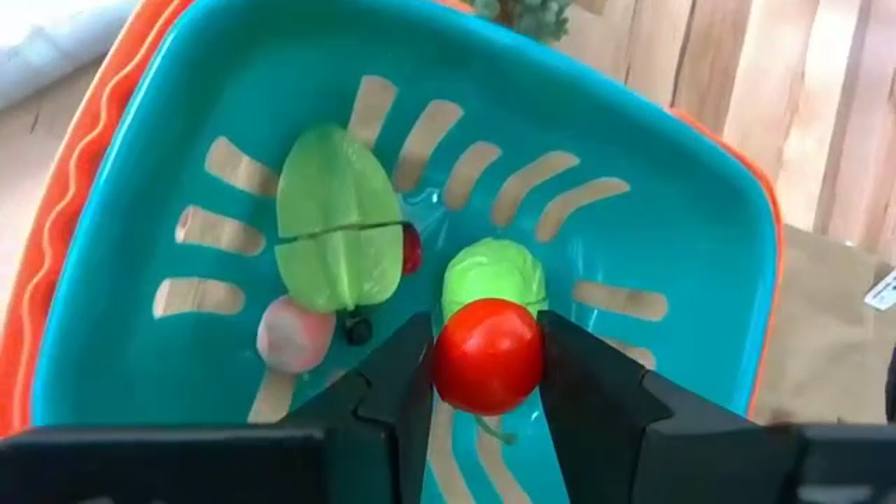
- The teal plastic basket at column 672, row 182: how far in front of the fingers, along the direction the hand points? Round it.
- About 8 centimeters.
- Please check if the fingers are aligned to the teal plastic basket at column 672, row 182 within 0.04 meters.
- Nope.
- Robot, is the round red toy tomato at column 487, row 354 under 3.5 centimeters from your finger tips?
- Yep.
